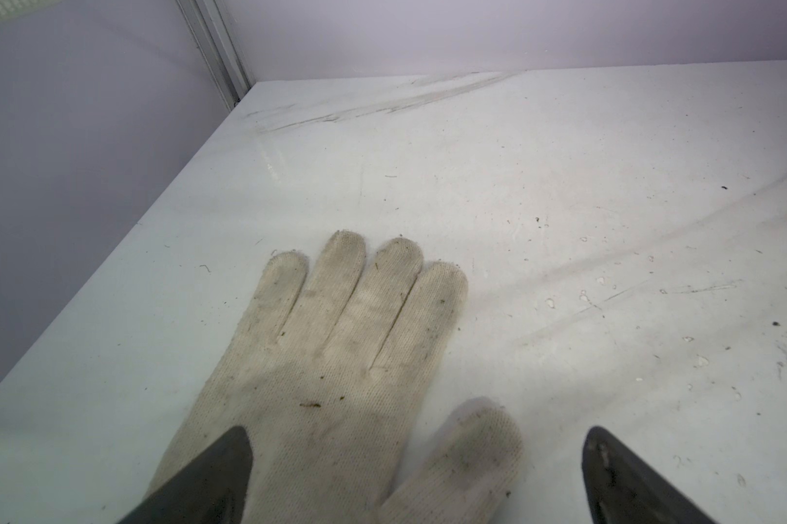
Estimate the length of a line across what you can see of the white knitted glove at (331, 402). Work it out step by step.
Actual size: about 14.5 cm
Edge pixels: (228, 346), (504, 496)
Size in pixels = sqrt((504 - 228)^2 + (496 - 346)^2) = 314 px
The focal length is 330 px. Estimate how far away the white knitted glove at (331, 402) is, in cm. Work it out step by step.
Depth = focal length * actual size / size in pixels = 330 * 14.5 / 314 = 15.2 cm
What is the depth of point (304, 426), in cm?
14.4
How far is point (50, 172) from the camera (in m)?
0.222
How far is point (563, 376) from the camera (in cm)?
15.5
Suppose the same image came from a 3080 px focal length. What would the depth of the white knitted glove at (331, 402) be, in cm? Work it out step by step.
Depth = focal length * actual size / size in pixels = 3080 * 14.5 / 314 = 142.2 cm
